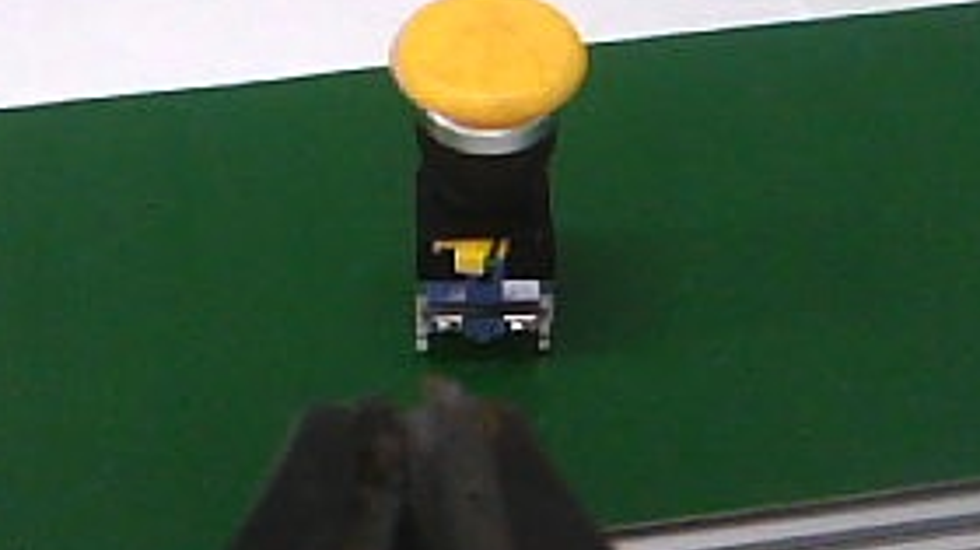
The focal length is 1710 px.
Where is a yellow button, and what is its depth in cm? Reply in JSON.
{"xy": [488, 57], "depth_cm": 33.1}
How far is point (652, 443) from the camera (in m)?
0.35
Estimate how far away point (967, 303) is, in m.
0.38
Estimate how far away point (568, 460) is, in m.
0.35
